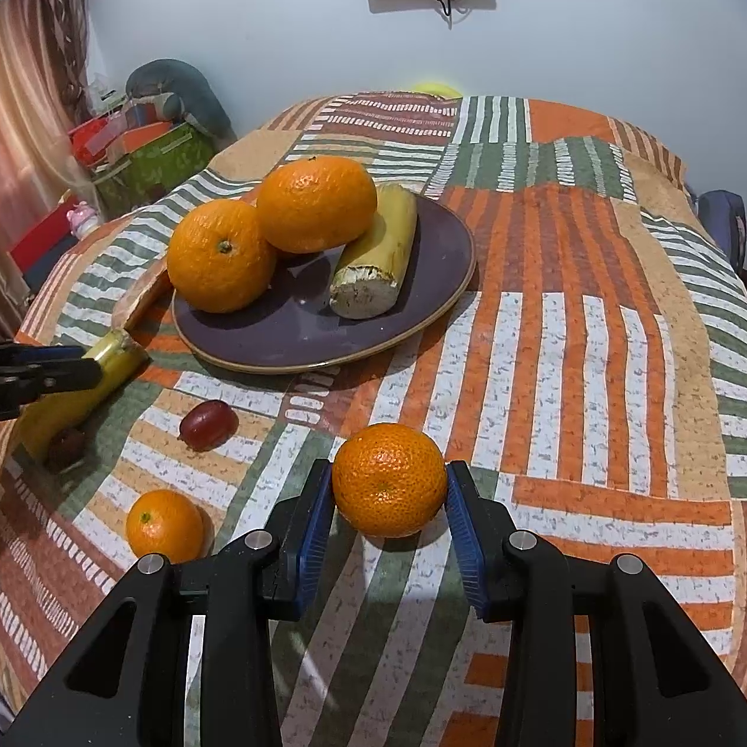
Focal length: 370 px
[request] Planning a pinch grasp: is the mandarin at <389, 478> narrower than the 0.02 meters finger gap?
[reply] no
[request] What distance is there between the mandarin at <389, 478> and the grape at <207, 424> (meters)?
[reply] approx. 0.097 meters
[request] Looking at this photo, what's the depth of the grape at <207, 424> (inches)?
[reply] approx. 6.0 inches
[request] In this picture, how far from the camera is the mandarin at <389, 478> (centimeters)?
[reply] approx. 10.1 centimeters
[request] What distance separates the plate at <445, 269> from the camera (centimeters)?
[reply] approx. 19.5 centimeters
